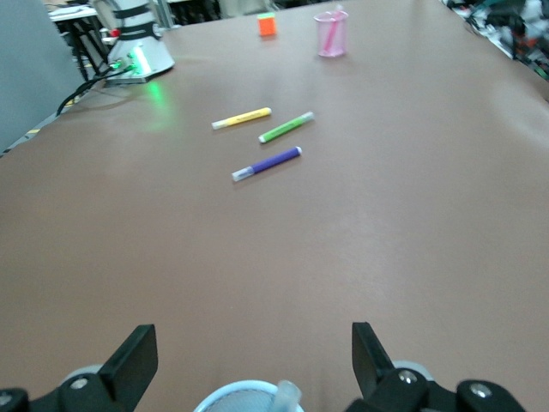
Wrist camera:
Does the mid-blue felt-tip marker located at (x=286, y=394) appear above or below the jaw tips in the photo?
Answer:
below
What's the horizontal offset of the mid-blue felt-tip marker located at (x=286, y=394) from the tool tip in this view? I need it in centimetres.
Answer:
right by 1.8
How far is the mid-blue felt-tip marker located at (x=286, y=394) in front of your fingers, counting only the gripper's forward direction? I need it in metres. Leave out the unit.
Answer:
0.044
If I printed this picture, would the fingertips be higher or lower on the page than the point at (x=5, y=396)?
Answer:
higher
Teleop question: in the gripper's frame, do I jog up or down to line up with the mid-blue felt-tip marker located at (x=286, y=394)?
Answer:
down
